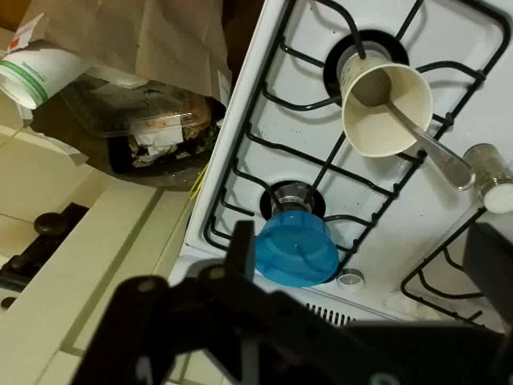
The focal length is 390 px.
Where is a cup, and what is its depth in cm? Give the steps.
Pixel: (40, 67)
Opposite edges: (5, 93), (63, 50)
Size in the image = sqrt((63 - 5)^2 + (93 - 50)^2) = 72 px
True size: about 8.9 cm
Depth = focal length * true size / size in the image = 390 * 8.9 / 72 = 48.2 cm
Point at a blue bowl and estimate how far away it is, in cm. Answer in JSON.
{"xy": [296, 252], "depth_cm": 58.3}
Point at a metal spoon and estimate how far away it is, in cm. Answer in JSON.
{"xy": [370, 90], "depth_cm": 42.1}
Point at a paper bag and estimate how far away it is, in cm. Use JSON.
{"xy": [152, 38], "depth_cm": 55.7}
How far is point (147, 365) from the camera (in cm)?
8.4
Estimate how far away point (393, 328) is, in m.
0.10
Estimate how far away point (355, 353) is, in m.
0.07
